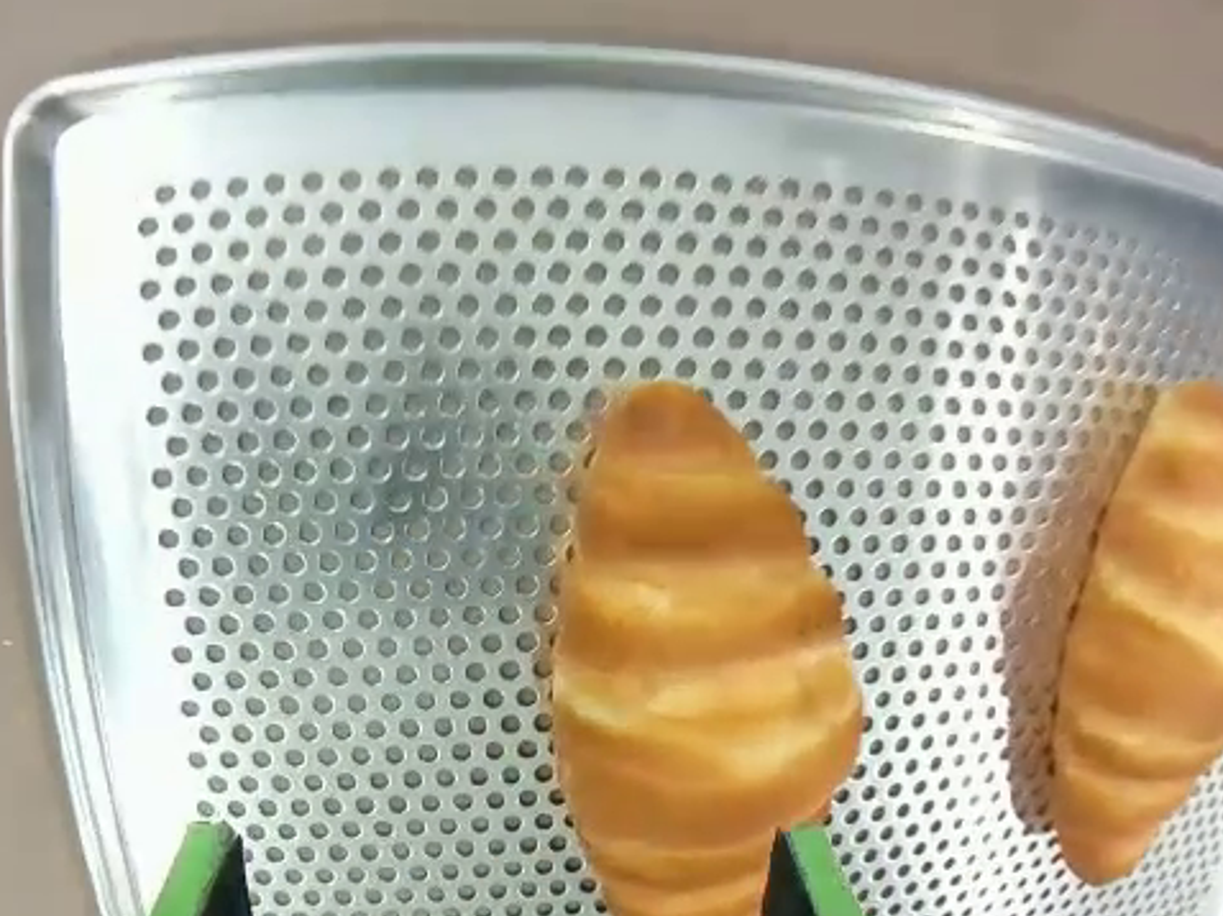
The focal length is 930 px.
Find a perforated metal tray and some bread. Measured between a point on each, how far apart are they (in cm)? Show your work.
Perforated metal tray: pixel (336, 295), depth ≈ 18.9 cm
Bread: pixel (704, 692), depth ≈ 17.5 cm
Gap across the image ≈ 11.1 cm
Depth gap = 18.9 - 17.5 = 1.4 cm
Total distance = √(gap across the image² + depth gap²) = √(11.1² + 1.4²) = 11.2 cm
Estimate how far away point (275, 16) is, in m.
0.171
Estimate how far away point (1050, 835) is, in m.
0.248
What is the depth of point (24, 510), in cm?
18.5
